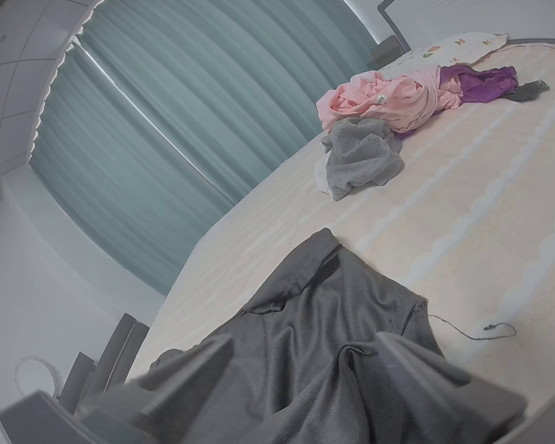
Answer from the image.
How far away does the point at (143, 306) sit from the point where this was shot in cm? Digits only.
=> 190.4
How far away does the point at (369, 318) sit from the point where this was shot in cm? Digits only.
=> 13.4
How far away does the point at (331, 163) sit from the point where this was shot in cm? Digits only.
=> 34.4
